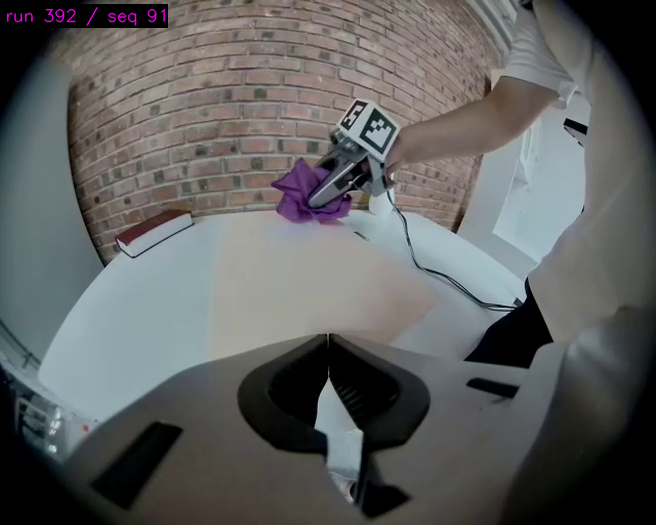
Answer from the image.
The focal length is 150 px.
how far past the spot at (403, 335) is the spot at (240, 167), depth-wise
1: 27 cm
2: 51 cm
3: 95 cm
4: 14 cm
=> 1: 27 cm
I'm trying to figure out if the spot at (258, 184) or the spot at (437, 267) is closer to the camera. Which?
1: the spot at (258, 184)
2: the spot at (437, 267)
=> 2: the spot at (437, 267)
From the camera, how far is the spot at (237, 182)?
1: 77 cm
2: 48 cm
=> 2: 48 cm
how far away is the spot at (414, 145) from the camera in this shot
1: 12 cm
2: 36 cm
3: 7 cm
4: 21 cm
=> 4: 21 cm
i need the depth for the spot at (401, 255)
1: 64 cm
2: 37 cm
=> 2: 37 cm
